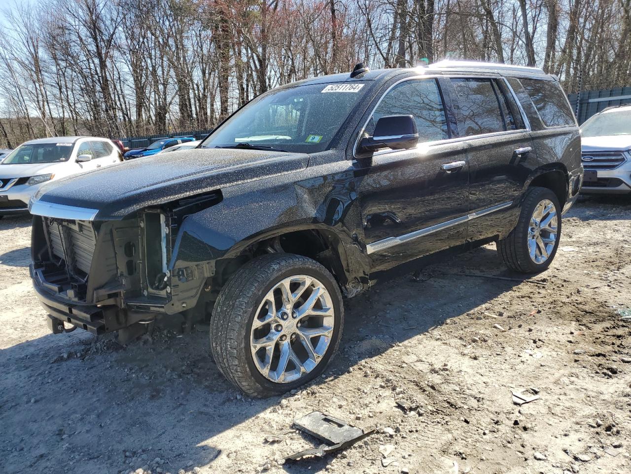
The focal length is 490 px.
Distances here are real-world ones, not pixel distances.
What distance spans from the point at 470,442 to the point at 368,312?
1822 millimetres

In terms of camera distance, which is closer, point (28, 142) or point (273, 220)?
point (273, 220)

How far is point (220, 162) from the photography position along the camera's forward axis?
3115 mm

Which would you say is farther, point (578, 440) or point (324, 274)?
point (324, 274)

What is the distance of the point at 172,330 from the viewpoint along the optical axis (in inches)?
148

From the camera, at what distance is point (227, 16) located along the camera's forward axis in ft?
69.4

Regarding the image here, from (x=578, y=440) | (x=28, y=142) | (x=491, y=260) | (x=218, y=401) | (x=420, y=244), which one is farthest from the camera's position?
(x=28, y=142)

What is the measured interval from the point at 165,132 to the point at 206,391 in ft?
104

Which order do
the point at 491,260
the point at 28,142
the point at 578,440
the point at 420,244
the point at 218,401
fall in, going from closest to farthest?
the point at 578,440 → the point at 218,401 → the point at 420,244 → the point at 491,260 → the point at 28,142

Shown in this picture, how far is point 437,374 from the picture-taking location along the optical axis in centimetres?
323

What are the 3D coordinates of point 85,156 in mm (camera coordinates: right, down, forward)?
(-4802, -1679, 10297)

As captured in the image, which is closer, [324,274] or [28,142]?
[324,274]

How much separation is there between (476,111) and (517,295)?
5.66ft

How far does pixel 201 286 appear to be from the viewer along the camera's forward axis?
2.72 m

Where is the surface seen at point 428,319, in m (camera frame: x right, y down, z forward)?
(0.94, 0.69, 4.11)

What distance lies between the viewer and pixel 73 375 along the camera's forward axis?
3412mm

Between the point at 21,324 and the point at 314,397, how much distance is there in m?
2.97

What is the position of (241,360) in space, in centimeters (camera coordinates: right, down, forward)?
(-41, 69, 278)

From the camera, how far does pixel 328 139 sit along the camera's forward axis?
333 cm

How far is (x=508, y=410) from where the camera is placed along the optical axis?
2.81m

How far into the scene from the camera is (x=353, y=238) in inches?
128

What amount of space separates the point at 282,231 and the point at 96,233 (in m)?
1.02

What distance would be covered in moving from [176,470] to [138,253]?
3.72ft
